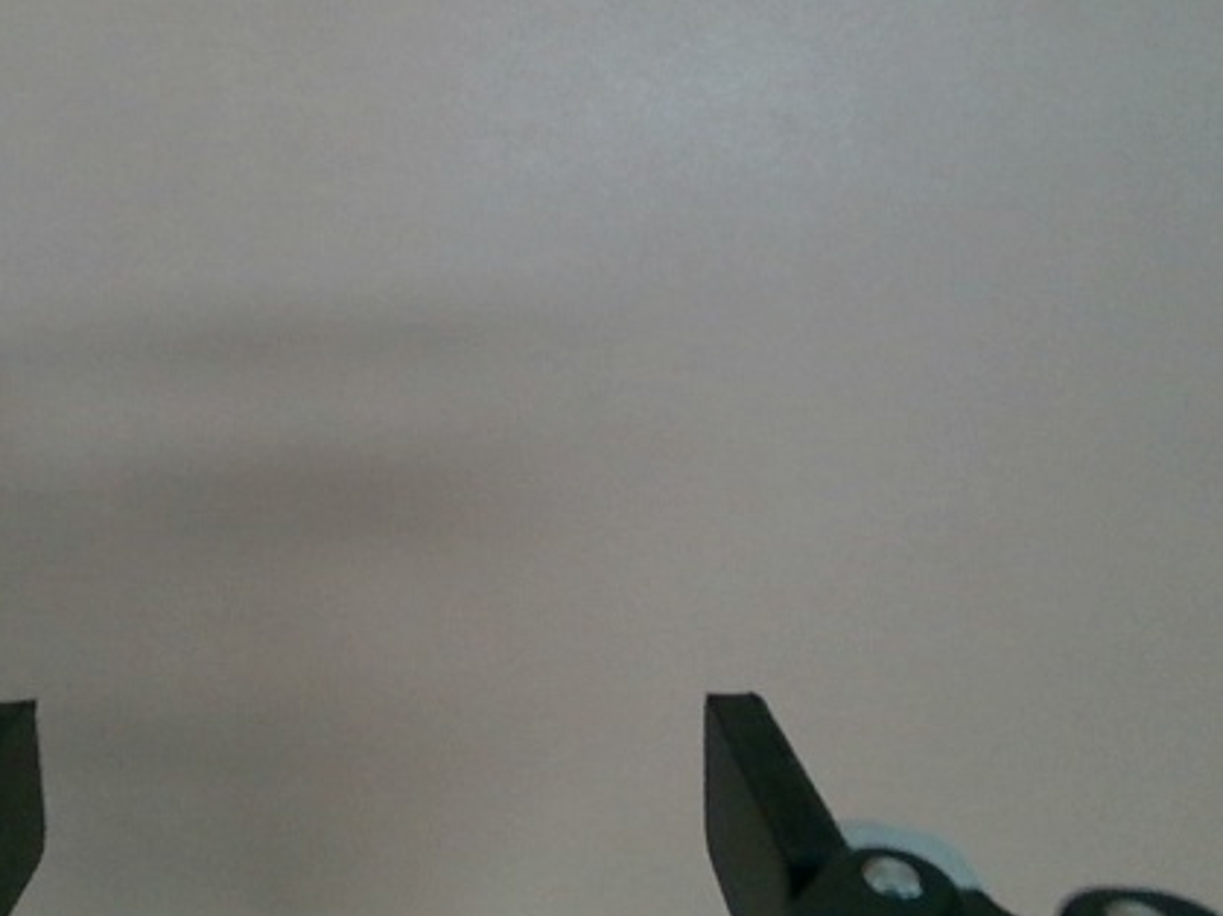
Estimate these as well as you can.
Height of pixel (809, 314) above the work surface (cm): 0.0
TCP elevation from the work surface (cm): 43.8
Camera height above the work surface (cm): 59.2
